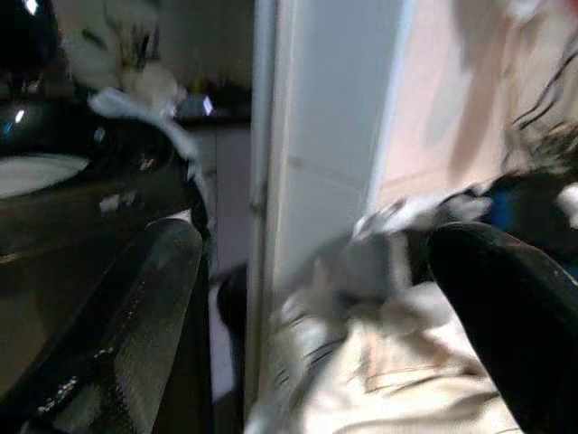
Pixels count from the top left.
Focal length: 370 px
(1) What depth would a depth sensor at the camera report for pixel (561,279)?
Solution: Around 66 millimeters
(2) Straight-line distance, pixel (237,385) to pixel (205,213)?
Solution: Around 422 millimeters
(3) Pixel (265,55) — depth?
Solution: Around 439 millimeters
(4) Along the viewing direction, how far away is pixel (371,271)?
Solution: Around 247 millimeters
(5) Give me the range from the camera to pixel (209,212).
Solution: Around 521 millimeters
